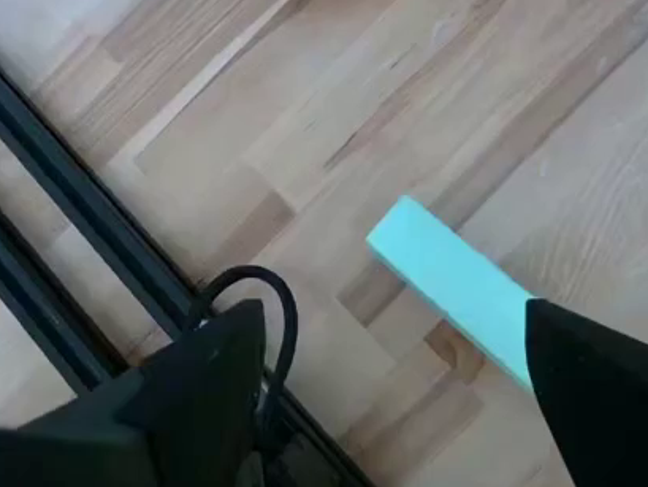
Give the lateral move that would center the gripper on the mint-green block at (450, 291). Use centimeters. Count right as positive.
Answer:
2.9
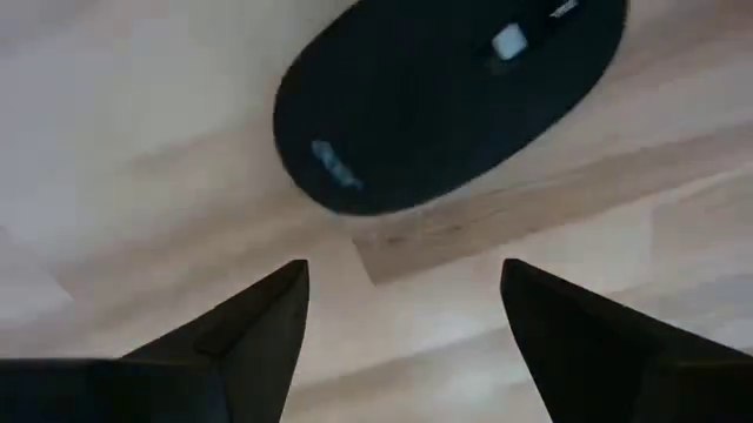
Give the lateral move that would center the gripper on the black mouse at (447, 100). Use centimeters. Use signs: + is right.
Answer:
1.0
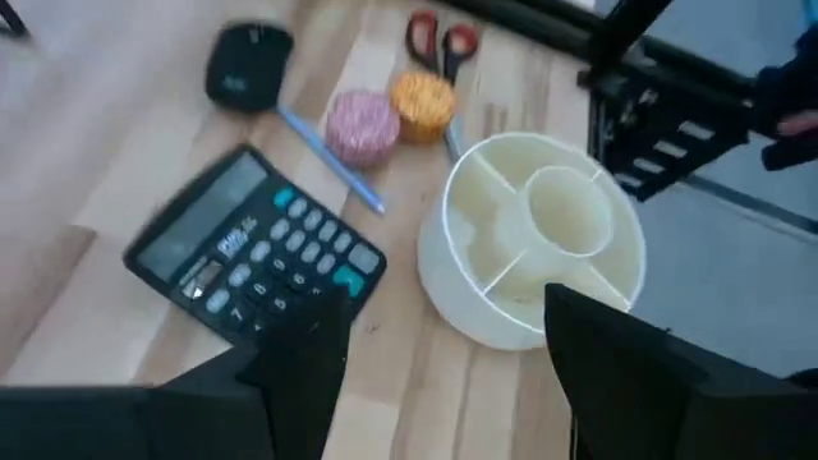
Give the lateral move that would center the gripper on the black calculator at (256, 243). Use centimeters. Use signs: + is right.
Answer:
-12.2
